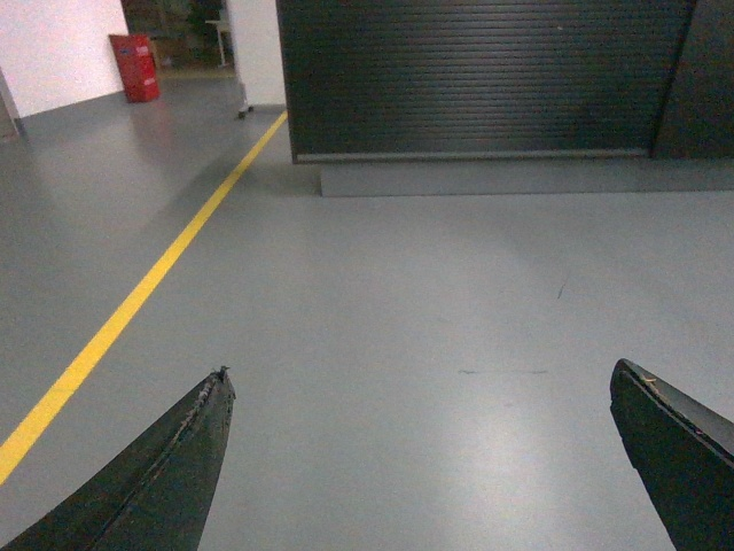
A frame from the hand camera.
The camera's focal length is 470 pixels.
Q: Give me the range from the camera to pixel <180, 406>.
A: around 85 mm
Q: Give me the range from the camera to pixel <439, 528>.
A: around 684 mm
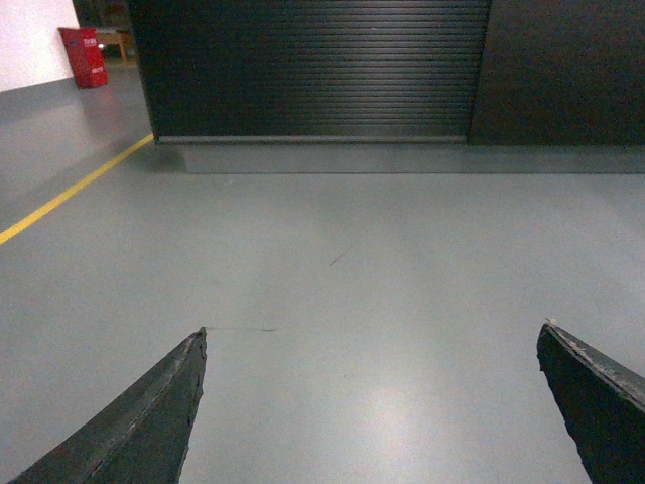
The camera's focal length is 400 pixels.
Q: Give me the range from the camera to pixel <380, 410>.
A: around 780 mm
Q: Give me the range from the camera to pixel <156, 408>.
A: around 75 mm
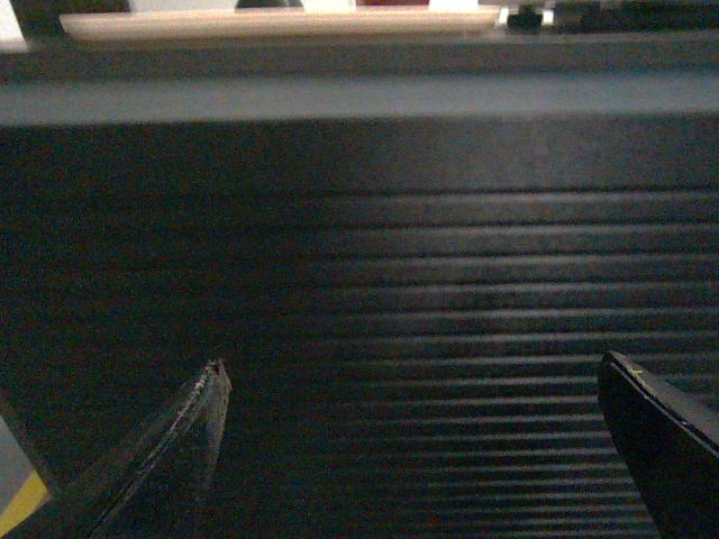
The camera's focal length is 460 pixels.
Q: Give me the range from the camera to pixel <189, 153>.
A: around 267 mm
Q: Give me the range from the camera to pixel <469, 451>.
A: around 393 mm
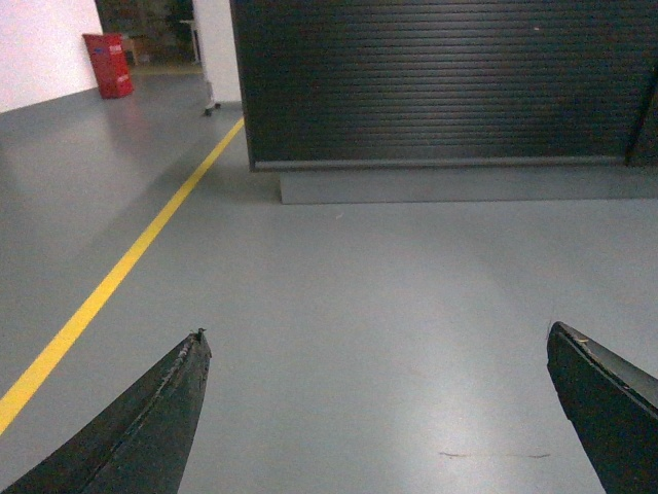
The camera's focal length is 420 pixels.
Q: Give me the range from the camera to pixel <253, 80>.
A: around 1369 mm
Q: Give me the range from the camera to pixel <437, 85>.
A: around 1331 mm
